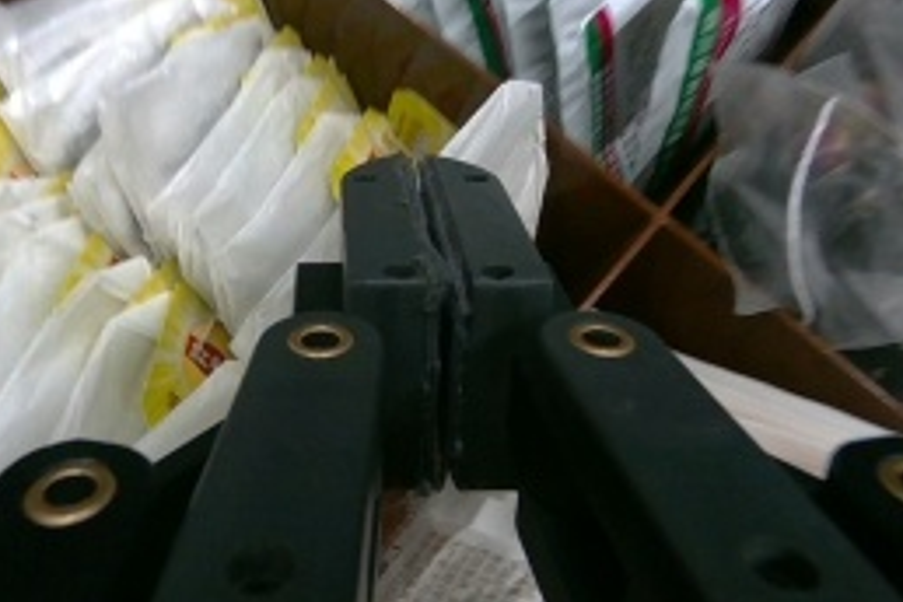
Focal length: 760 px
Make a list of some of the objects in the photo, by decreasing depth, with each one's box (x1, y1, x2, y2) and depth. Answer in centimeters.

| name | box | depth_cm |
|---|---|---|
| white sachet packet | [144, 28, 312, 259] | 16.4 |
| white sachet packet | [175, 70, 326, 301] | 15.2 |
| white sachet packet | [210, 112, 360, 329] | 14.9 |
| white sachet packet | [102, 18, 273, 228] | 14.3 |

